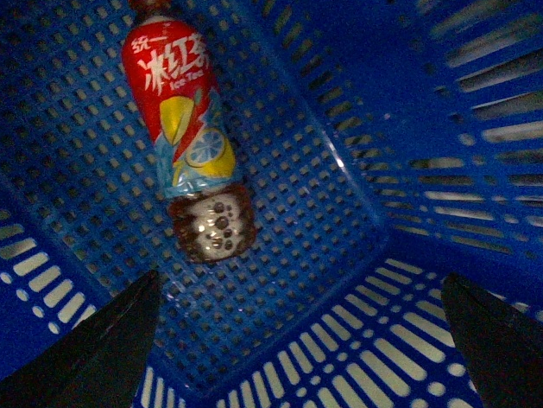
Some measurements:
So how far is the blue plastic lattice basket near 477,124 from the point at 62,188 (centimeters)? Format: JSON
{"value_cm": 30.2}
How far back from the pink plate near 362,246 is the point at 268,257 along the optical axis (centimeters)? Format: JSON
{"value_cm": null}
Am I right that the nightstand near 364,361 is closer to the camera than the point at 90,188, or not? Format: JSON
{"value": null}
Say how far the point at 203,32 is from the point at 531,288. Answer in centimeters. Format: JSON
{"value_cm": 31.5}
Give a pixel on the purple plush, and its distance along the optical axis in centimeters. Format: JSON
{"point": null, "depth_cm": null}
